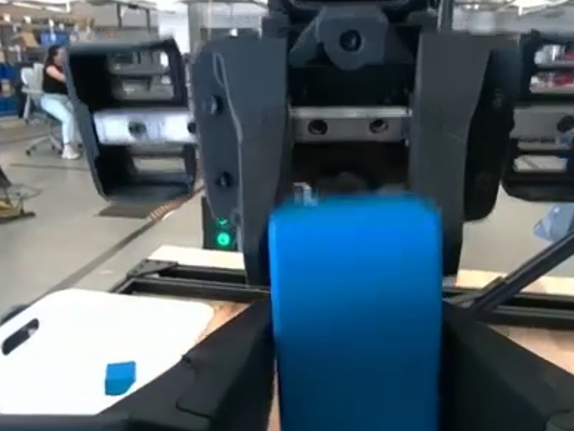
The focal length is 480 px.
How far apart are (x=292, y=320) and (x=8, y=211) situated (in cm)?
426.9

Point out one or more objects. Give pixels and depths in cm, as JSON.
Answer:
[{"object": "block", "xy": [354, 339], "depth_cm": 8.5}]

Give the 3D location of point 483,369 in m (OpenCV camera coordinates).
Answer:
(0.030, 0.024, 0.072)

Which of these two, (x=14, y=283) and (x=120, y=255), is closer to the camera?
(x=14, y=283)

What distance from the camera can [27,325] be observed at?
50.6 centimetres

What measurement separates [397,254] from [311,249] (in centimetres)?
1.5

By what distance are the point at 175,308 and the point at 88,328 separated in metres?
0.113

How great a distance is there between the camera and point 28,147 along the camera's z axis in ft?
18.020

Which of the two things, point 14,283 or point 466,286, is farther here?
point 14,283

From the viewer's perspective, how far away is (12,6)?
14.911 feet

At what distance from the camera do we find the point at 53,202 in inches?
163.47

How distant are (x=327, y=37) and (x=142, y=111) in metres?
0.070

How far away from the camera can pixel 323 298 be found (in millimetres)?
85

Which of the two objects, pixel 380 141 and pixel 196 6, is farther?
pixel 196 6

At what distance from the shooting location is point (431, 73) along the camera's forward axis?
0.128m

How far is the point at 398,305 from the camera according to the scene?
0.276ft

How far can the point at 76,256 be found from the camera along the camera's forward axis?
307.5 centimetres

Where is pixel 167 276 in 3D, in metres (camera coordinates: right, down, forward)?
(-0.186, 0.096, 0.757)
